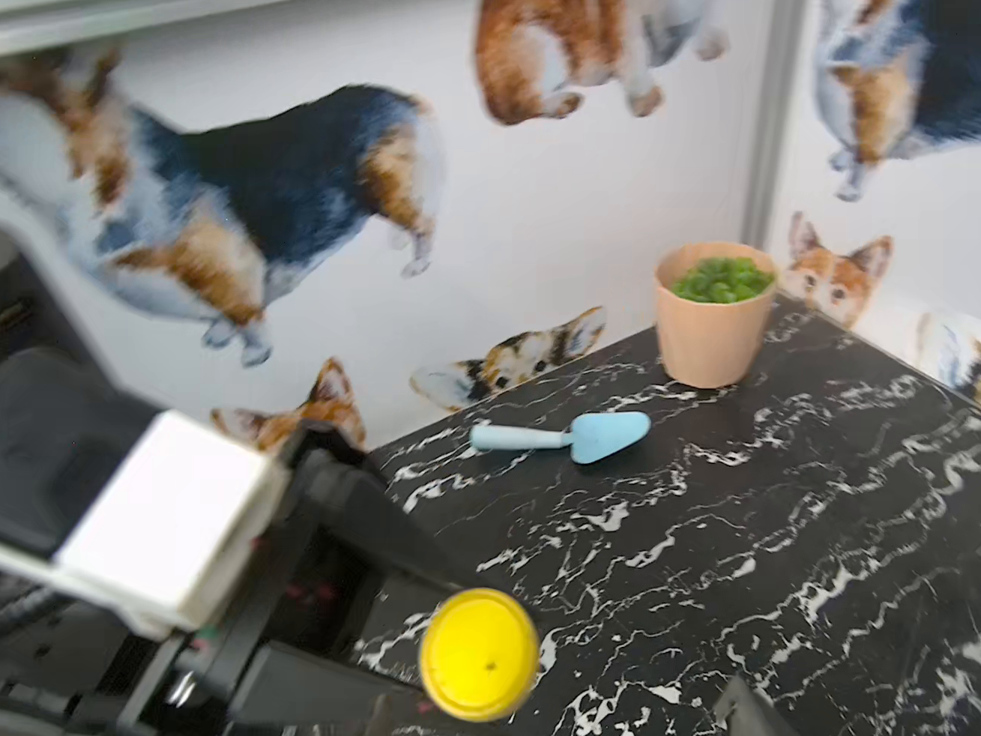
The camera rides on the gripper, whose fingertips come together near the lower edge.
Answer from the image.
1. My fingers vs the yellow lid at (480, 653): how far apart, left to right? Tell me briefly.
Close to 2.3 centimetres to the left.
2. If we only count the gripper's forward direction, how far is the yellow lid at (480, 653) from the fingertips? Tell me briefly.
3.4 centimetres ahead.
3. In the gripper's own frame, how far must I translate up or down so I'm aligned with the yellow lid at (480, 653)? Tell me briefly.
It's 2.3 centimetres down in the gripper's frame.
